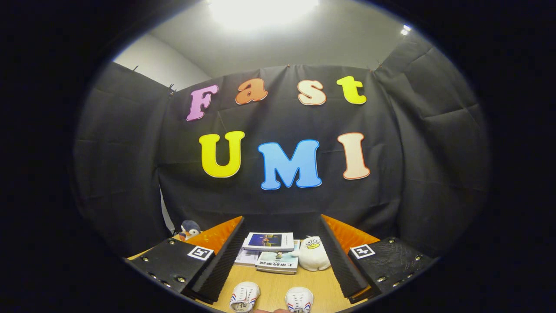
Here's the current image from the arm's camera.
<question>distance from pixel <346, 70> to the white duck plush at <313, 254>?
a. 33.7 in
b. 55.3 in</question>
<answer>b</answer>
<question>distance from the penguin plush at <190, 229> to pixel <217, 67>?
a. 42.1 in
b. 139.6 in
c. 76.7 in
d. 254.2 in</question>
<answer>b</answer>
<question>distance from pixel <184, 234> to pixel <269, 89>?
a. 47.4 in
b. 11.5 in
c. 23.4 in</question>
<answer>a</answer>
